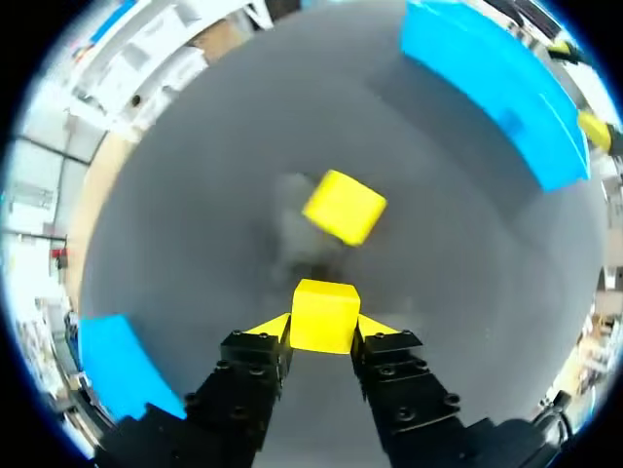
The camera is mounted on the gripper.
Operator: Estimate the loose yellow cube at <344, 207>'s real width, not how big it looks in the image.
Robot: 0.039 m
